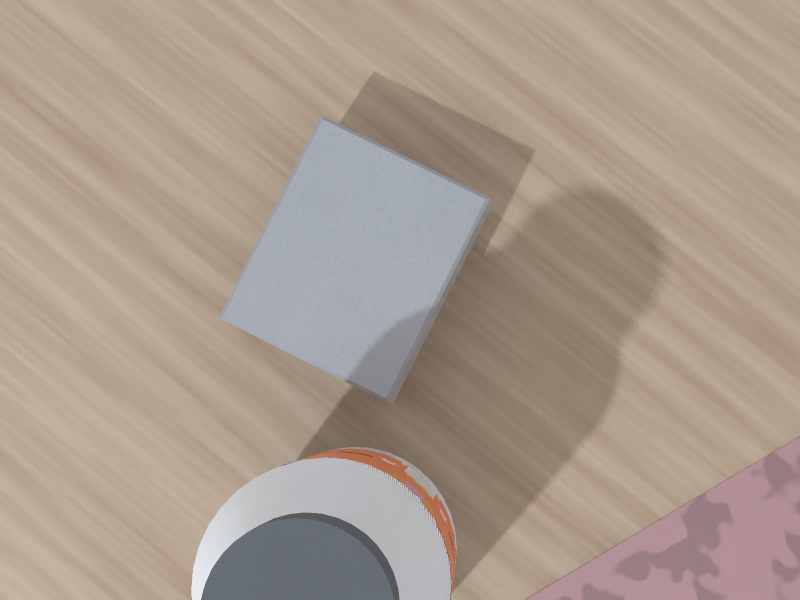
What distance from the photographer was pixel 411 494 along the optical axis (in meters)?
0.280

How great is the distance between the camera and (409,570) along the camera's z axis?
0.851 feet

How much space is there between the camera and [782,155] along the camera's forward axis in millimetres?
352

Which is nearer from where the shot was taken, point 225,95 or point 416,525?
point 416,525

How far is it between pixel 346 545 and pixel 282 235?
0.108 metres

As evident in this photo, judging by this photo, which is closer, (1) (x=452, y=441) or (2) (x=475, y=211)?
(2) (x=475, y=211)

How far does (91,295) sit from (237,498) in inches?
4.03

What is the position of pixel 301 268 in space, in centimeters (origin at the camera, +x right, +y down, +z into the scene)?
(-2.1, -0.7, 33.2)

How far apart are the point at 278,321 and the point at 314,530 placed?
98 millimetres

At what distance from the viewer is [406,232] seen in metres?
0.331

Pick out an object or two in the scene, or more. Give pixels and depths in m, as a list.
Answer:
- block [356, 259]: 0.331 m

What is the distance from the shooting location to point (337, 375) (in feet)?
1.083

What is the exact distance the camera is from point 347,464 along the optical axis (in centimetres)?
27.4

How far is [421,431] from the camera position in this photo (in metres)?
0.353

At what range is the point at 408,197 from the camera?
1.088 ft

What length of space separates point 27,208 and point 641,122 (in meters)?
0.141

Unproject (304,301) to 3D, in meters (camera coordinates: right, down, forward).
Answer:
(-0.020, 0.000, 0.331)

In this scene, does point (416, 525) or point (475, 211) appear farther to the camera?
point (475, 211)
